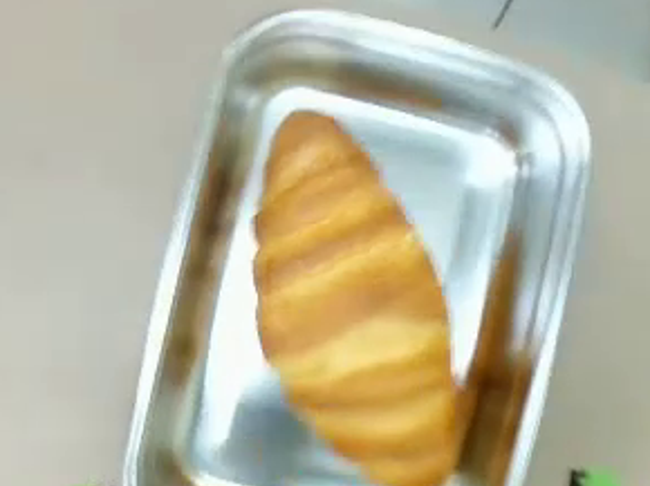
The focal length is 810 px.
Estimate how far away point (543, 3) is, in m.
1.225
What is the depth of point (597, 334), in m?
0.315
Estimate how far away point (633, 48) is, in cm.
123.3
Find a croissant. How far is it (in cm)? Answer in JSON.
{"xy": [355, 337], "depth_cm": 26.1}
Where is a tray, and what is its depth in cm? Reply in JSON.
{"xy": [474, 137], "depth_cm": 30.7}
